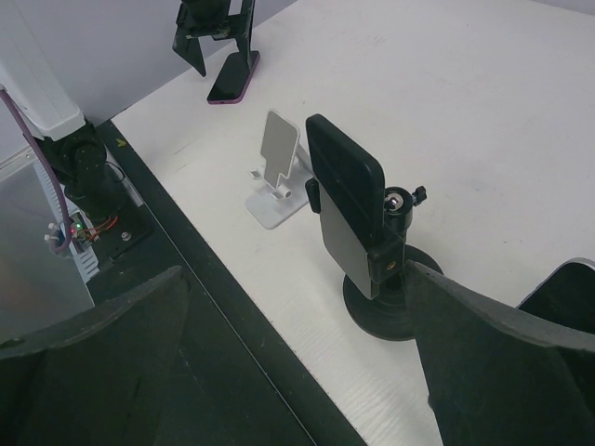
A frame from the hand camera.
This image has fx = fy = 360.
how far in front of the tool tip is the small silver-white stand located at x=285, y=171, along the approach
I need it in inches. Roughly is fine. 10
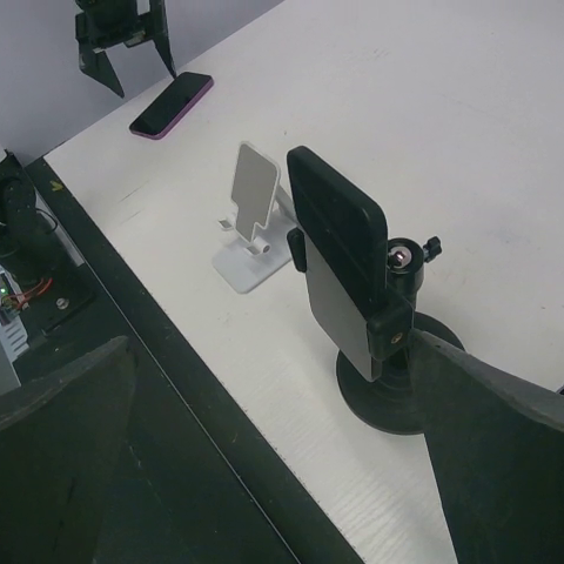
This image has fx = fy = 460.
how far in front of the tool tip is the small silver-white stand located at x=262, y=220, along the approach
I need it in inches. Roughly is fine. 10
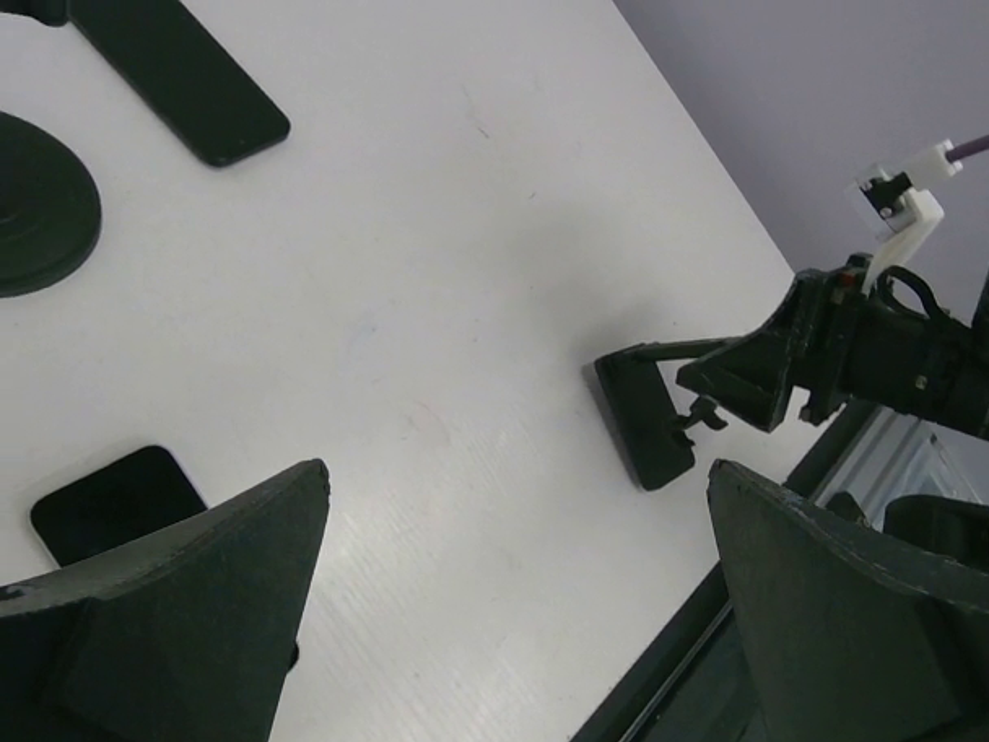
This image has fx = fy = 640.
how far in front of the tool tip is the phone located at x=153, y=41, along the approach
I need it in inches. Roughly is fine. 15
